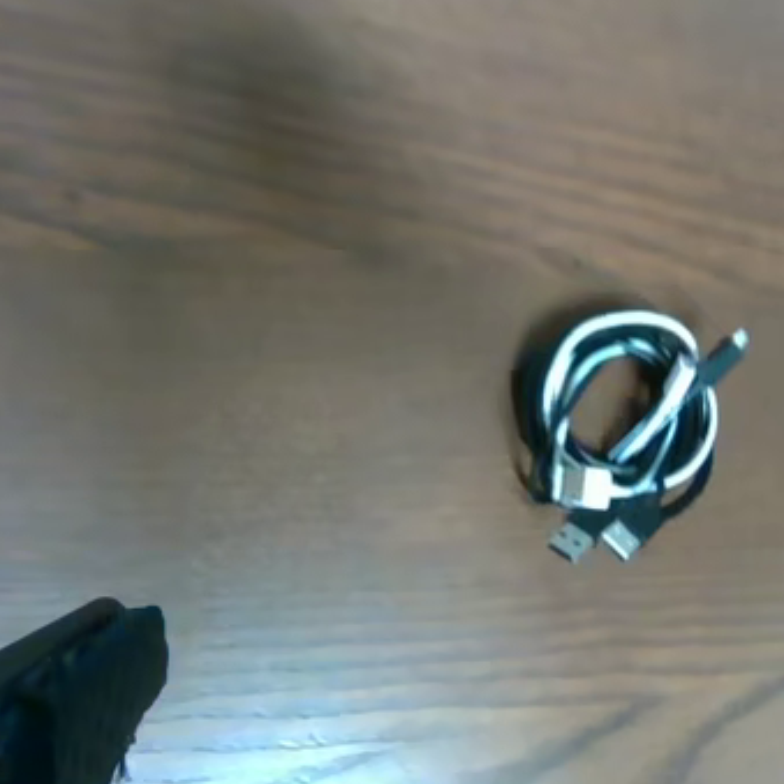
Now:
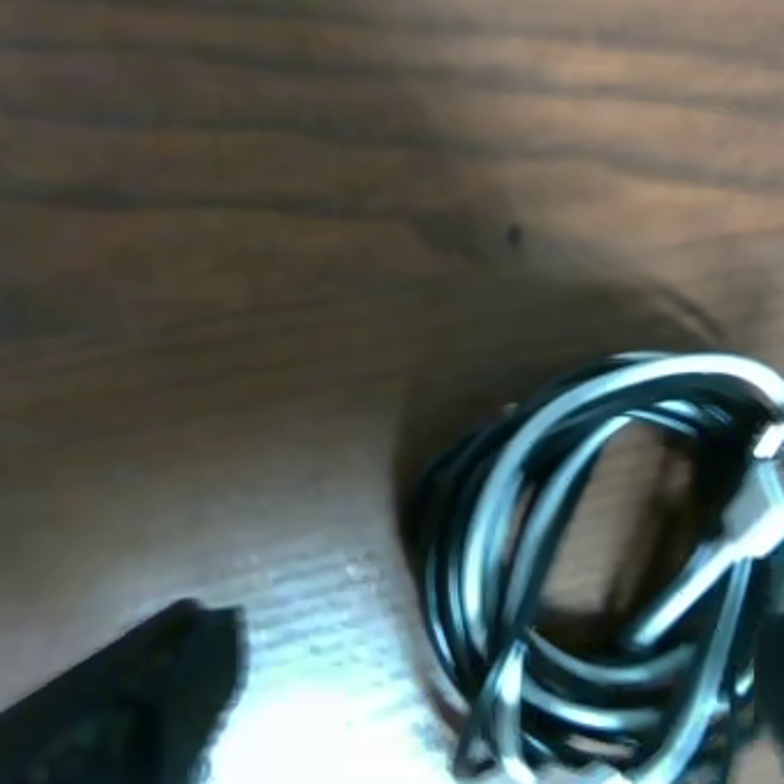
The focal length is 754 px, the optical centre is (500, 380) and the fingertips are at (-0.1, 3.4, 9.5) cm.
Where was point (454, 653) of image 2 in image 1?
[533, 431]
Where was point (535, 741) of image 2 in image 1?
[569, 457]
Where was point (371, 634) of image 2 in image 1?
[491, 431]
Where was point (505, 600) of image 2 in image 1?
[561, 401]
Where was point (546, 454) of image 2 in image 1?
[585, 348]
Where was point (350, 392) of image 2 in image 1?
[495, 317]
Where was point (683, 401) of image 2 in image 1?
[647, 342]
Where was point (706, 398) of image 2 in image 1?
[657, 342]
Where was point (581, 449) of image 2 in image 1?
[599, 353]
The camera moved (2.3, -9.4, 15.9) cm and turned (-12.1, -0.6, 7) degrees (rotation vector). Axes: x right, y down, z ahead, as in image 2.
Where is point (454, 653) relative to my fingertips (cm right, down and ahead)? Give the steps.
In image 1: (533, 431)
Lens distortion: small
Corrected for the turn = (533, 431) rotated by (12.1, 0.6, -7) degrees = (537, 266)
Disparity in y = 266 - 653 = -387 px
Pixels from centre = 266 - 380 = -114 px
Depth = (focal length * move down - pixels from centre * move ahead) / disparity = (754 * (-9.4) - (-114) * 15.9) / (-387) = (-7087.6 - (-1812.6)) / (-387) = -5275 / (-387) = 13.6 cm
Right of the camera = (x - centre x) * depth / focal length = (454 - 500) * 13.6 / 754 = -0.8 cm
Down from the camera = (y - centre y) * depth / focal length = (653 - 380) * 13.6 / 754 = 4.9 cm
From the fingertips = (right, down, depth) - fingertips = (-0.8, 4.9, 13.6) - (-0.1, 3.4, 9.5) = (-0.7, 1.5, 4.1) cm
Between the fingers? no
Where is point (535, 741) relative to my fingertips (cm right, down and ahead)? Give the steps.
In image 1: (569, 457)
Lens distortion: small
Corrected for the turn = (569, 457) rotated by (12.1, 0.6, -7) degrees = (576, 288)
Disparity in y = 288 - 741 = -453 px
Pixels from centre = 288 - 380 = -92 px
Depth = (focal length * move down - pixels from centre * move ahead) / disparity = (754 * (-9.4) - (-92) * 15.9) / (-453) = (-7087.6 - (-1462.8)) / (-453) = -5624.8 / (-453) = 12.4 cm
Right of the camera = (x - centre x) * depth / focal length = (535 - 500) * 12.4 / 754 = 0.6 cm
Down from the camera = (y - centre y) * depth / focal length = (741 - 380) * 12.4 / 754 = 5.9 cm
From the fingertips = (right, down, depth) - fingertips = (0.6, 5.9, 12.4) - (-0.1, 3.4, 9.5) = (0.7, 2.5, 2.9) cm
Between the fingers? no
